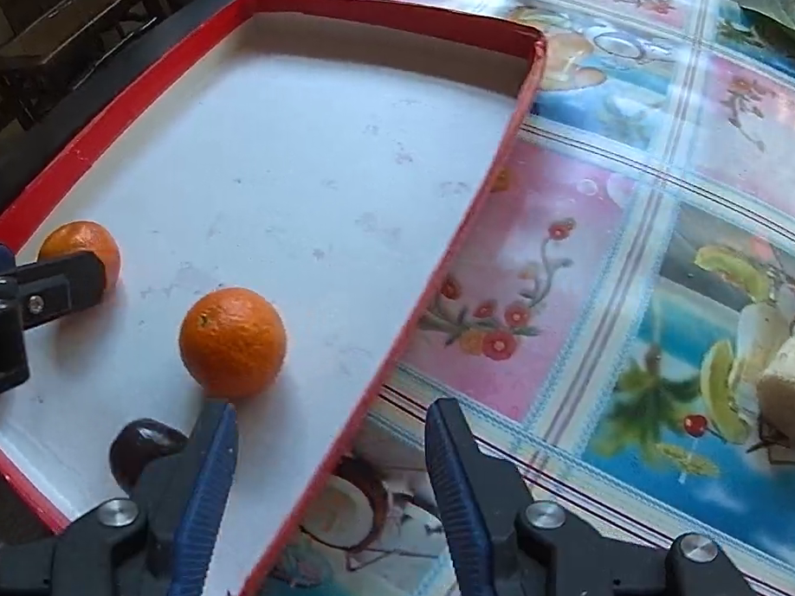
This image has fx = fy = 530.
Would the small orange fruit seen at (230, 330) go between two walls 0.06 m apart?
yes
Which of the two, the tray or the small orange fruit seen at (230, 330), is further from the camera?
tray
